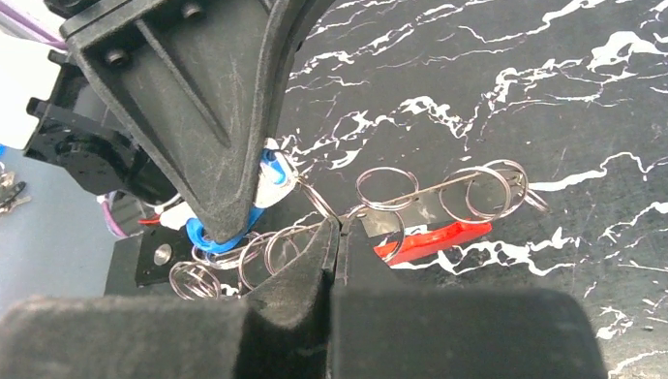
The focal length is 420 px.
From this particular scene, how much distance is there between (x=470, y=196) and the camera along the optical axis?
27.4cm

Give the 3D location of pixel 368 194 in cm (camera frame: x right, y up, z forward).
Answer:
(2.7, -0.4, 32.7)

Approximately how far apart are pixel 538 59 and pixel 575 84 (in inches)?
1.43

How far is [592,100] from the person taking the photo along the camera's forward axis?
0.896ft

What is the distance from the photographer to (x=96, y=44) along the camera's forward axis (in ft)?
0.439

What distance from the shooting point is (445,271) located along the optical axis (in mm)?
274

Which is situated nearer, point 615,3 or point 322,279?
point 322,279

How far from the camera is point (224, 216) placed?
0.509 feet

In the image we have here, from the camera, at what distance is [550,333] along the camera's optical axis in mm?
31

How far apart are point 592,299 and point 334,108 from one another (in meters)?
0.252

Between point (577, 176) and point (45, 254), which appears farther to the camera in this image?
point (45, 254)

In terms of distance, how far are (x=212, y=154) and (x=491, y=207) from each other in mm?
191

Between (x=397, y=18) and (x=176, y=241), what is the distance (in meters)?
0.295

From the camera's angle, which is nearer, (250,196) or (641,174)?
(250,196)

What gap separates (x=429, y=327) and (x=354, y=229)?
0.098m

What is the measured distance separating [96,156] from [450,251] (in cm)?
26.5

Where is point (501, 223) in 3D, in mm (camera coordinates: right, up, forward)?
(111, -22, 269)

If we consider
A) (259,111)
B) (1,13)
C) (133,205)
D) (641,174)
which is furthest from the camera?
(1,13)

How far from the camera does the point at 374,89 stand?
37.0cm

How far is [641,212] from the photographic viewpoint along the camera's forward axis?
9.18 inches

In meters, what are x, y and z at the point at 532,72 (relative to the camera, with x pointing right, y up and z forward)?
(0.150, 0.088, 0.303)

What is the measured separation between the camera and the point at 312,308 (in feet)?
0.239

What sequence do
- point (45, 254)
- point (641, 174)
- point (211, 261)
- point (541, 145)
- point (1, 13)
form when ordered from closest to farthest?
point (641, 174) < point (541, 145) < point (211, 261) < point (45, 254) < point (1, 13)
